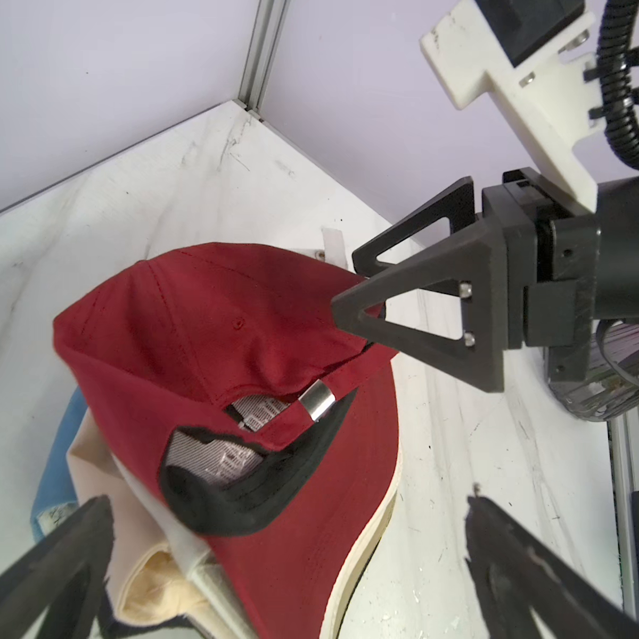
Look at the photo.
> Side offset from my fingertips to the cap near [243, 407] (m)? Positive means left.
+0.034
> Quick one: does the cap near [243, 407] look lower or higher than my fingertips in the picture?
Higher
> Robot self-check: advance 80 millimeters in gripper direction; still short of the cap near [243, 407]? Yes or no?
Yes
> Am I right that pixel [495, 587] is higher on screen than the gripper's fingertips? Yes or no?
No
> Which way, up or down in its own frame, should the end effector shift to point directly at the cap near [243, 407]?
down
